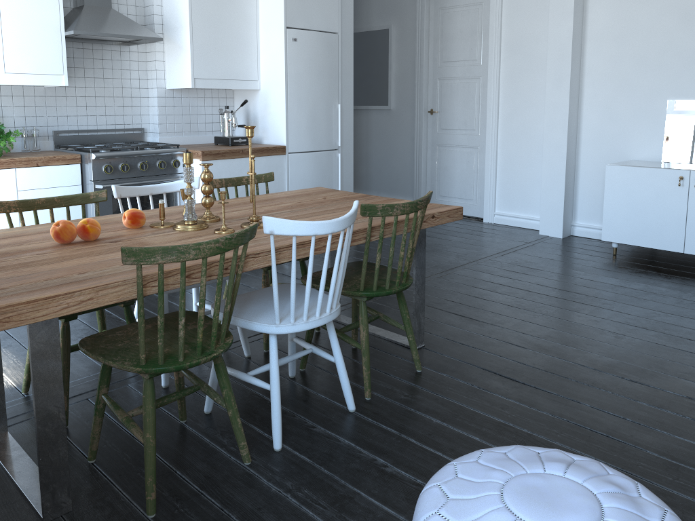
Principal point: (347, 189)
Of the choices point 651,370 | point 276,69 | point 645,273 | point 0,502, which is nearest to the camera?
point 0,502

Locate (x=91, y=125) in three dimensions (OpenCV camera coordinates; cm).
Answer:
(-194, -48, 453)

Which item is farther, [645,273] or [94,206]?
[645,273]

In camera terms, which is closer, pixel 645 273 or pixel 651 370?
pixel 651 370

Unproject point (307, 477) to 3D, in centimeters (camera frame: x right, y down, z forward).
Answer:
(-13, 94, 194)

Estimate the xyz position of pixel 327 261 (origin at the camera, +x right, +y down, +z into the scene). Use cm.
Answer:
(-7, 25, 210)

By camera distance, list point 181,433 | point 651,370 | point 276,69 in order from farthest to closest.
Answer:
point 276,69 → point 651,370 → point 181,433

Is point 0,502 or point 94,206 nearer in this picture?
point 0,502

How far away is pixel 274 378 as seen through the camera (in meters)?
2.12

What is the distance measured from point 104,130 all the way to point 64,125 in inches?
11.4

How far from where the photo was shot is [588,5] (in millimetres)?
5248

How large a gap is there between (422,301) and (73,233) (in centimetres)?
164

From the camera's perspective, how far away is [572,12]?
5151 mm

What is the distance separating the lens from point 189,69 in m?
4.51

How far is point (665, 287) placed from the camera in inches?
157

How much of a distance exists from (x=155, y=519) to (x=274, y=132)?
3467mm

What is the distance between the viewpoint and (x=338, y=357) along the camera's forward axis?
2338mm

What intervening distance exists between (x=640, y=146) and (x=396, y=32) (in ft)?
9.65

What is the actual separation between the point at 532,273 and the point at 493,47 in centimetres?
258

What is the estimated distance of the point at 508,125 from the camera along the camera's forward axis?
591cm

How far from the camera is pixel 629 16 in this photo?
198 inches

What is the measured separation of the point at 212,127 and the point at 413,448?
11.9 ft

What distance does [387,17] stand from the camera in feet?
22.4
